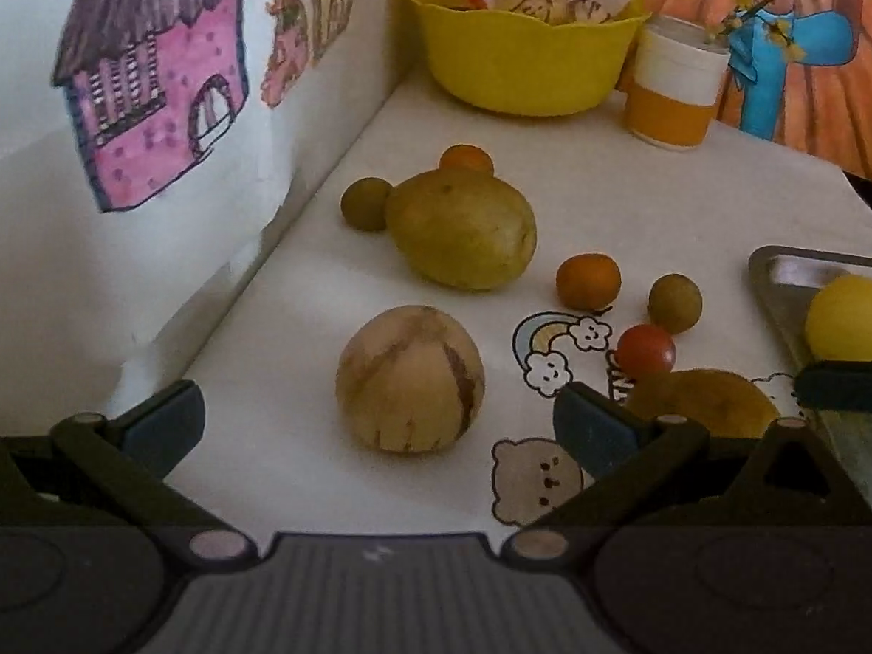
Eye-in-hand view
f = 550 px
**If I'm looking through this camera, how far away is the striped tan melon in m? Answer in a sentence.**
The camera is 0.154 m from the striped tan melon.

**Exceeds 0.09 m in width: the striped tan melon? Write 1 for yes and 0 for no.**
0

